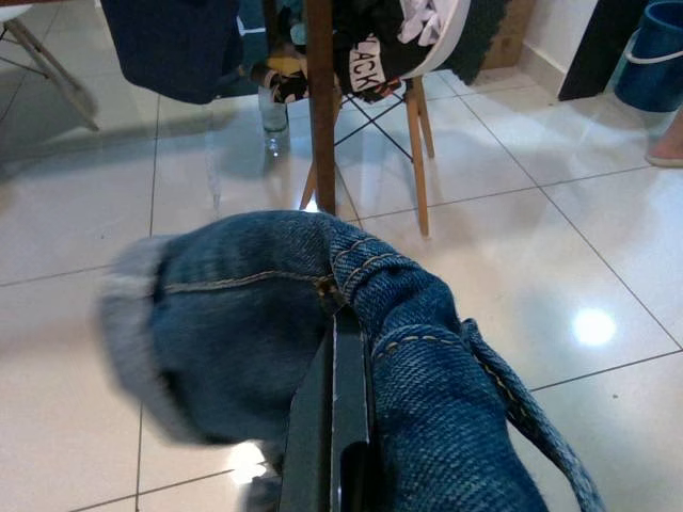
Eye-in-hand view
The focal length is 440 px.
Estimate the distance from the camera to point x=319, y=473. Report lengths in inches.
Answer:
2.7
What distance is point x=412, y=350 from the camera at? Report lengths in inches.
Answer:
3.2
Depth of point x=360, y=213 from the viewer? Report lengths in inches.
Answer:
47.2
If I'm looking through this camera, how far away is point x=590, y=287? Report lengths in inches.
Answer:
41.1
